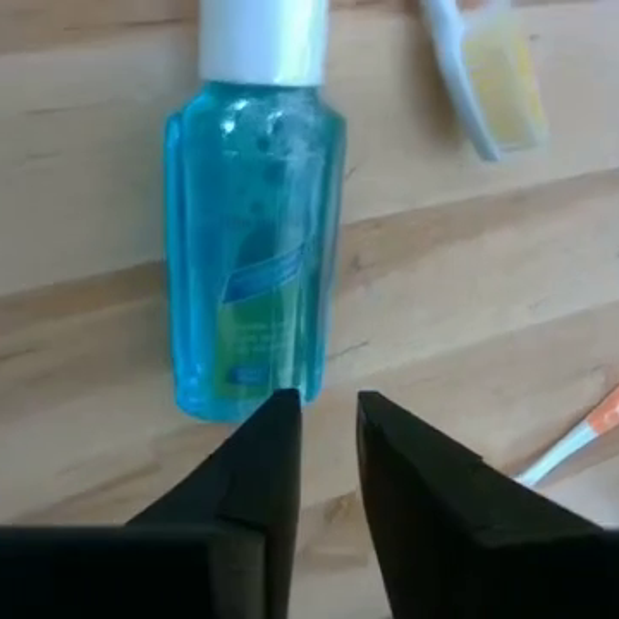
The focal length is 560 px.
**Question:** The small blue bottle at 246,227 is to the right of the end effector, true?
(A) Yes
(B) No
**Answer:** (B)

